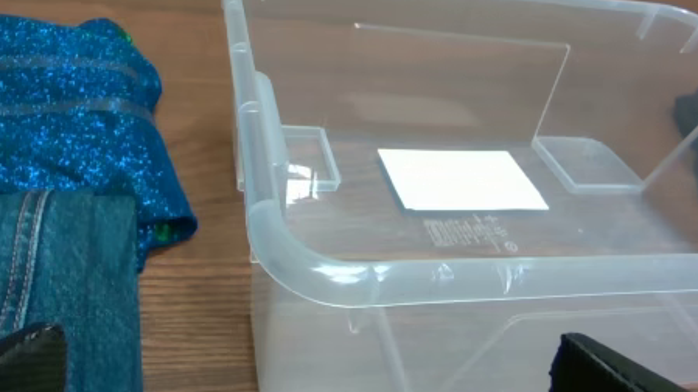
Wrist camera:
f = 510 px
what depth is pixel (529, 268) at
In centimetres, please. Use a full sentence.
Answer:
From the viewpoint of this photo, pixel (529, 268) is 17.9 cm away.
Can you tell how far pixel (540, 28) is from the camera? In centimetres, please. Use a full sentence.
Answer:
The scene depth at pixel (540, 28) is 40.8 cm.
Of the two, pixel (10, 226) and pixel (92, 78), which one is farther back? Use a full sentence.
Answer:
Of the pair pixel (10, 226) and pixel (92, 78), the one farther out is pixel (92, 78).
Does pixel (48, 315) appear closer to the camera than pixel (611, 218) in this picture? Write 1 for yes and 0 for no.
Answer:
1
What's the distance to pixel (378, 80) from the camera position? In centimetres, please. Use a full sentence.
Answer:
The estimated depth of pixel (378, 80) from the camera is 40.1 cm.
What's the as-the-crow-flies distance from pixel (48, 315) to pixel (529, 268)? In centimetres, please. Use a full sentence.
Answer:
A straight line from pixel (48, 315) to pixel (529, 268) would be 20.4 cm long.
